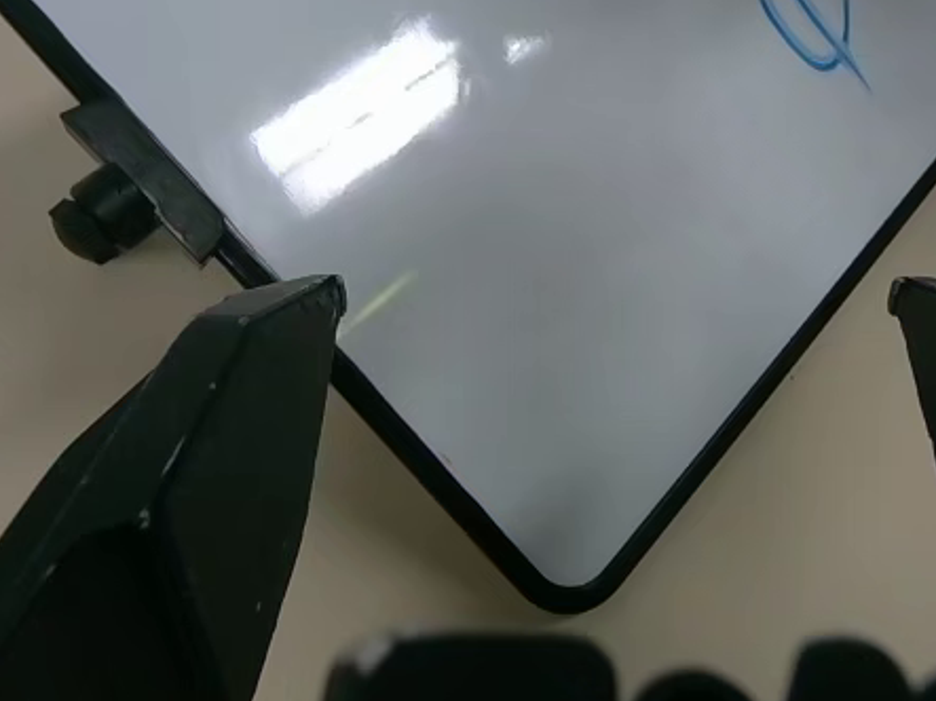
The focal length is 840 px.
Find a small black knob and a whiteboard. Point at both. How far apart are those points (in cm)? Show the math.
Small black knob: pixel (104, 218), depth ≈ 13.3 cm
Whiteboard: pixel (579, 55), depth ≈ 17.7 cm
Gap across the image ≈ 8.5 cm
Depth gap = 17.7 - 13.3 = 4.4 cm
Distance = √(gap across the image² + depth gap²) = √(8.5² + 4.4²) = 9.6 cm
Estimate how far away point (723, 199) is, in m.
0.185
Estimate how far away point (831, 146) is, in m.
0.200
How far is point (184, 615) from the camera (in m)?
0.062
